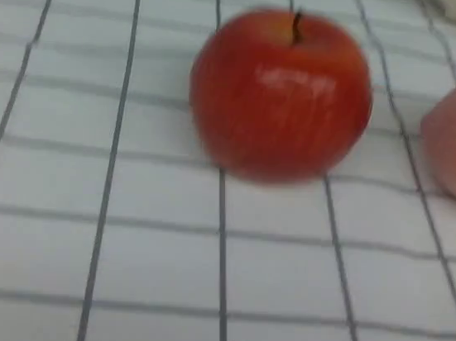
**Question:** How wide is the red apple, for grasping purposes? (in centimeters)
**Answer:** About 7.3cm.

